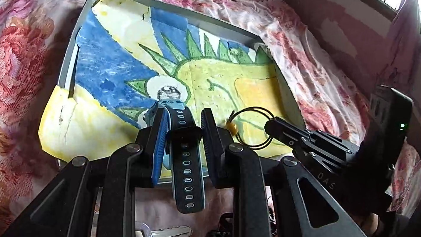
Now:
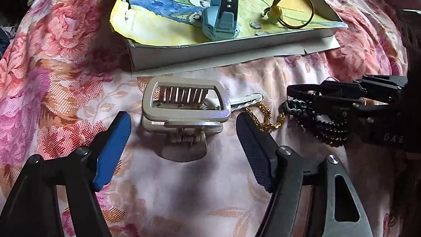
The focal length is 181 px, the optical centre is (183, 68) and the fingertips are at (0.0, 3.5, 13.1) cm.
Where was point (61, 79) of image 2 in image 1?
out of view
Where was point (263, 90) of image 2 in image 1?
[193, 223]
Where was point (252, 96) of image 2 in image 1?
[180, 229]
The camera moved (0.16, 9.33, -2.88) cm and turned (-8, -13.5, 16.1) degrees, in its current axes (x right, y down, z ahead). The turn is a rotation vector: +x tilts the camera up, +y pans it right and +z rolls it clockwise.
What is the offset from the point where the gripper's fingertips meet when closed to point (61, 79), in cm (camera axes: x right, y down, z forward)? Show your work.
In image 1: out of view, so can't triangulate
Depth ≈ 15.4 cm
Right of the camera ≈ -12.5 cm
Down from the camera ≈ 1.2 cm
Offset = (right, down, depth) - fingertips = (-12.5, 1.2, 15.4) - (0.0, 3.5, 13.1) = (-12.5, -2.3, 2.3) cm
Between the fingers? no
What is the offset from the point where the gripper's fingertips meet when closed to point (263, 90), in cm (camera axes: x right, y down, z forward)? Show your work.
In image 1: (193, 223)
Lens distortion: too large to triangulate
Depth ≈ 16.2 cm
Right of the camera ≈ 7.7 cm
Down from the camera ≈ 2.2 cm
Offset = (right, down, depth) - fingertips = (7.7, 2.2, 16.2) - (0.0, 3.5, 13.1) = (7.7, -1.3, 3.1) cm
Between the fingers? no
